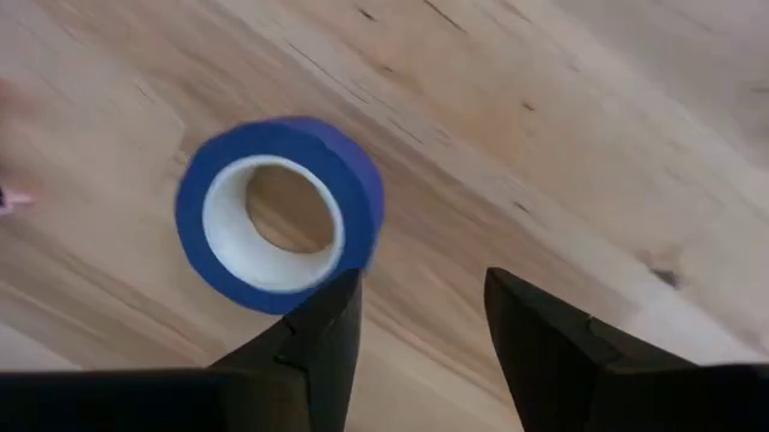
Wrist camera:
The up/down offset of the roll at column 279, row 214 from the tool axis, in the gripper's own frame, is 8 mm up.
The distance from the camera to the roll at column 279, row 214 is 139 mm.
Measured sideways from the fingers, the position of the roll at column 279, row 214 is 50 mm left.
